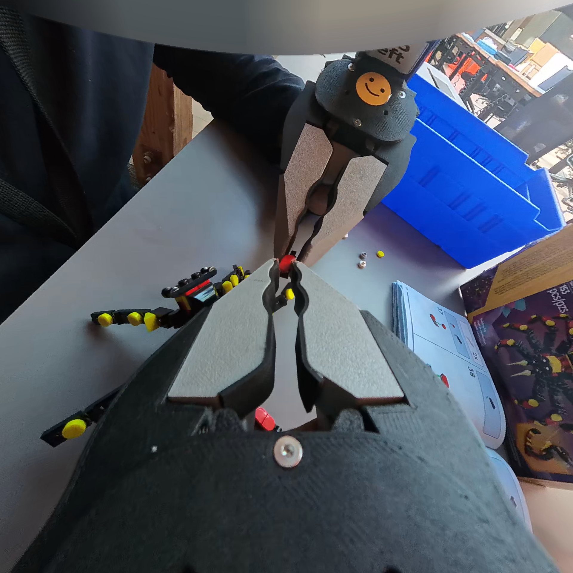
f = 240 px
Tell me how far into the scene the point at (513, 215) sits, measured from the camera.
Answer: roughly 272 millimeters
Next: the point at (463, 66) or the point at (218, 468), which is closer to the camera?
Answer: the point at (218, 468)
Camera-to-point at (500, 354) range?
Answer: roughly 240 millimeters
Of the point at (119, 230) and the point at (82, 351), which lies nearer to the camera?
Answer: the point at (82, 351)
